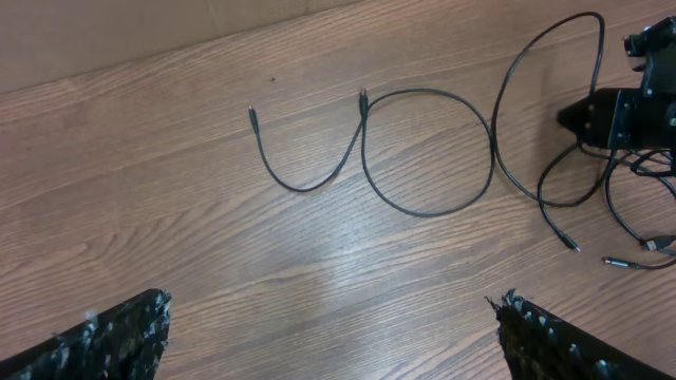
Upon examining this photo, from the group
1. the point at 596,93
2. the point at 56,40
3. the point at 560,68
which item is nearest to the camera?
the point at 596,93

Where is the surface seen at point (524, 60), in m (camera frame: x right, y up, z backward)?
(0.305, 0.214, -0.560)

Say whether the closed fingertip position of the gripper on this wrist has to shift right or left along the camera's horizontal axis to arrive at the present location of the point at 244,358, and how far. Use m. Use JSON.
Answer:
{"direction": "left", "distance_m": 0.122}

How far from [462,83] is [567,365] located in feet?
1.768

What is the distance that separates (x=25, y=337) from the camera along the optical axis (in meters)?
0.436

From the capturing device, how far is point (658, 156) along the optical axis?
0.531 meters

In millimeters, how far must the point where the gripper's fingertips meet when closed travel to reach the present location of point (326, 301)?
385

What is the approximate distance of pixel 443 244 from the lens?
0.487m

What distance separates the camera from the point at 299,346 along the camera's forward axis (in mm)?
448

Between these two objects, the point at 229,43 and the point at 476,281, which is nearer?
the point at 476,281

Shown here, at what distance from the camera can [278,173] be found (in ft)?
1.639

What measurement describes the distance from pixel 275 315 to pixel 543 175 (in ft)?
1.442

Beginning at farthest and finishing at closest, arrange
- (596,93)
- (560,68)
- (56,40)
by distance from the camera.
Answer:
(560,68) → (56,40) → (596,93)

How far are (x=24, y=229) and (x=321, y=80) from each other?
467 mm

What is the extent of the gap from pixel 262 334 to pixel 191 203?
0.672ft

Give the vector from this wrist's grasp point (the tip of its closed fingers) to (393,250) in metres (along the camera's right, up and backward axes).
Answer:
(0.077, -0.050, -0.386)

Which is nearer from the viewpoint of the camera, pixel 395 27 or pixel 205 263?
pixel 205 263

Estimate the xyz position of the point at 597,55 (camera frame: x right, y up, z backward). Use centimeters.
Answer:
(43.2, 22.7, -56.8)

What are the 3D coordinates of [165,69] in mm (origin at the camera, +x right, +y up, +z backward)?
(-270, 189, -529)

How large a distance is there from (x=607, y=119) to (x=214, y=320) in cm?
53.0

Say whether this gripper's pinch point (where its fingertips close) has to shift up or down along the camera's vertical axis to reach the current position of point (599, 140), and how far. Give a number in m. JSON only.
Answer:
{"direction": "up", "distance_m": 0.091}

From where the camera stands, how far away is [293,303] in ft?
1.508

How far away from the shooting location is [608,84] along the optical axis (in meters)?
0.557

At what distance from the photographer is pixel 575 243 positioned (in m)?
0.493

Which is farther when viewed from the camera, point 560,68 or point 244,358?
point 560,68

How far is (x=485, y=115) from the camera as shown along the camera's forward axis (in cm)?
53.4

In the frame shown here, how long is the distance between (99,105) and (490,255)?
2.023 feet
